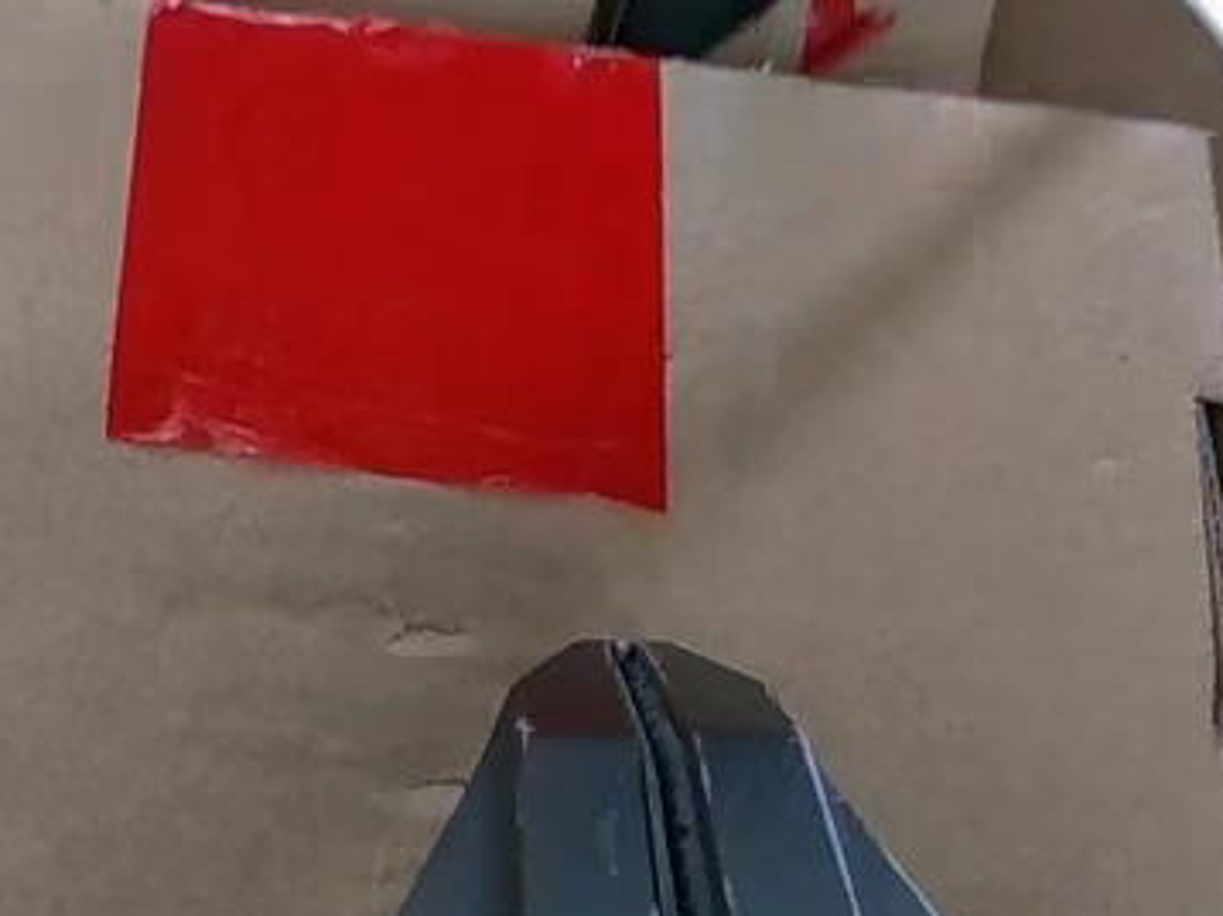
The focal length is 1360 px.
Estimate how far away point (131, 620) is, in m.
0.103
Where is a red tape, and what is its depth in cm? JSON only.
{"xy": [394, 251], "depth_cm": 11.7}
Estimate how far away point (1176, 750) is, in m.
0.110
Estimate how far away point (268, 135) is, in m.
0.118
